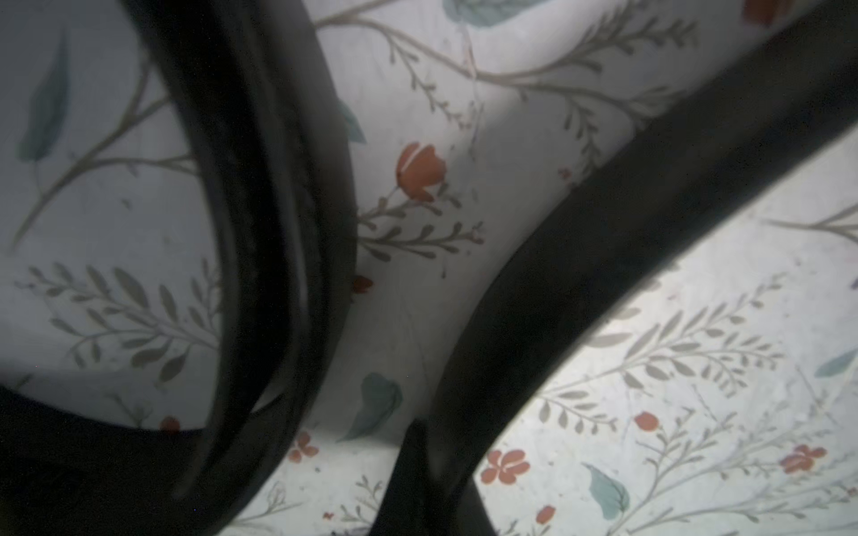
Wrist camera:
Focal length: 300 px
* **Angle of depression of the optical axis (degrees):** 69
